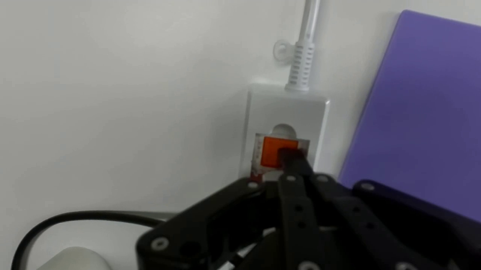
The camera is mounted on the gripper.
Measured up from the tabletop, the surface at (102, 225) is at 0.0 centimetres.
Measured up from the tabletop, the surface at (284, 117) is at 3.8 centimetres.
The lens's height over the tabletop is 19.7 centimetres.
